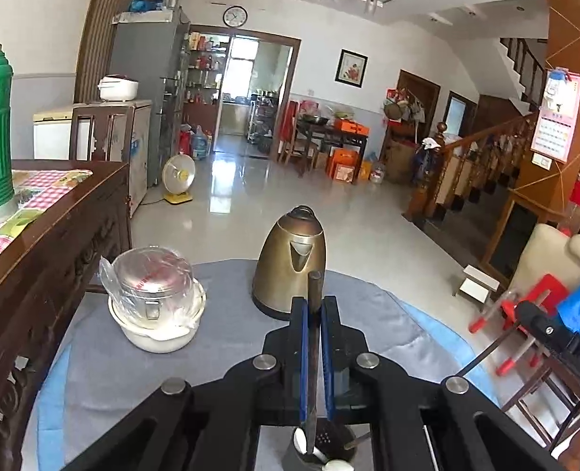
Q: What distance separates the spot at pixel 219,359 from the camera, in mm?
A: 483 millimetres
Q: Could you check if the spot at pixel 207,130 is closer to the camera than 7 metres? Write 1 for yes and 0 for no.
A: 1
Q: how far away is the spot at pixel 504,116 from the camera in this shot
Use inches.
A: 156.2 inches
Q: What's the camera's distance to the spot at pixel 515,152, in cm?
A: 287.9 centimetres
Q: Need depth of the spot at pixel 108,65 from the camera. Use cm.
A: 198.1 centimetres
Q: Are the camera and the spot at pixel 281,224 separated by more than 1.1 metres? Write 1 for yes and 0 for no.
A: 0
